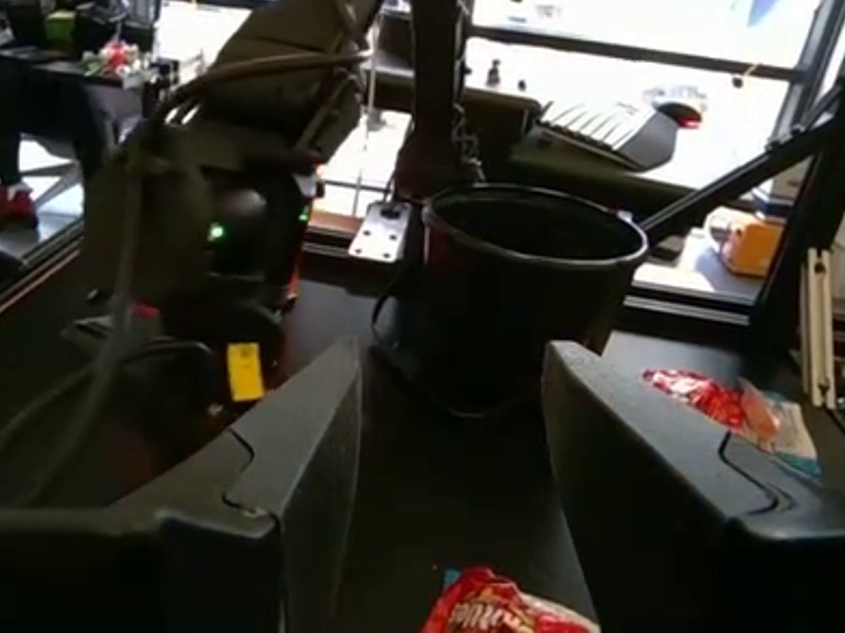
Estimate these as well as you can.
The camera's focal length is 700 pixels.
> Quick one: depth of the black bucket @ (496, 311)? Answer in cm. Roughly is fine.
50cm
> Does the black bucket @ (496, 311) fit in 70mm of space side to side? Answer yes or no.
No
